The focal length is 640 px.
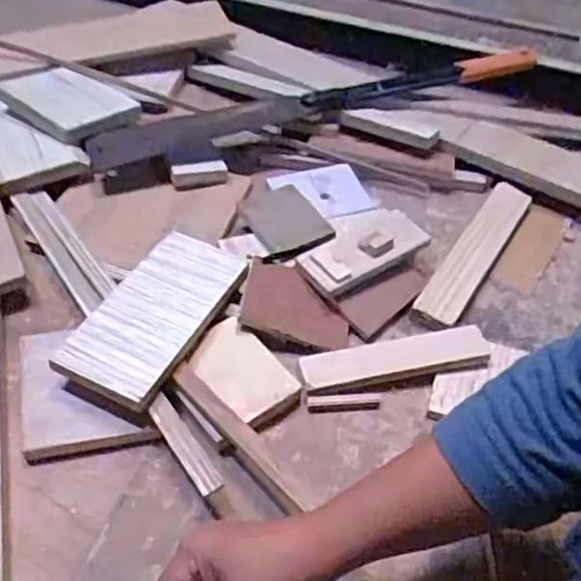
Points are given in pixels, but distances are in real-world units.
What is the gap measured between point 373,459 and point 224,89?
1.794ft

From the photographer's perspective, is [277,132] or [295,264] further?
[277,132]

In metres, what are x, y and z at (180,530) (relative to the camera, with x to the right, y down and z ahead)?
(-0.084, 0.184, 0.478)

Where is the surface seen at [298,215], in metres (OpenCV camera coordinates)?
(0.007, -0.077, 0.680)

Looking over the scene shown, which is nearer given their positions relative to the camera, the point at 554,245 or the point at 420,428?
the point at 420,428

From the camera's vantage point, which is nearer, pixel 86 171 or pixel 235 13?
pixel 86 171

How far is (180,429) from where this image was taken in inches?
19.62

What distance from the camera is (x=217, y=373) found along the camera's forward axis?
0.54 m

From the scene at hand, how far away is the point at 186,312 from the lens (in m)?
0.56

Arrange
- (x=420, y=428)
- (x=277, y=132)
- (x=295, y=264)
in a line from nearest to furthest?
1. (x=420, y=428)
2. (x=295, y=264)
3. (x=277, y=132)

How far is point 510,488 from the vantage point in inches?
14.37

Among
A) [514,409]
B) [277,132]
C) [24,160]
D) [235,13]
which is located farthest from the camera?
[235,13]

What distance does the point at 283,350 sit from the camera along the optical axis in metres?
0.58

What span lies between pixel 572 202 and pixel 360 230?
0.846ft

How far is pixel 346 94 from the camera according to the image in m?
0.78

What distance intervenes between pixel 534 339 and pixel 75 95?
56.7 cm

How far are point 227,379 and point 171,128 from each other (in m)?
0.35

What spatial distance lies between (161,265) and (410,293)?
25.2 cm

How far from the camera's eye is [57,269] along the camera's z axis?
0.63 meters

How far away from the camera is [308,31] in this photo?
92.9cm

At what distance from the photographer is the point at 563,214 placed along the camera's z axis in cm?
73.6

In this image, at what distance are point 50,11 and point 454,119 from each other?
71.7 centimetres

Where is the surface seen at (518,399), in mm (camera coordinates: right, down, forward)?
(133, 64, 379)
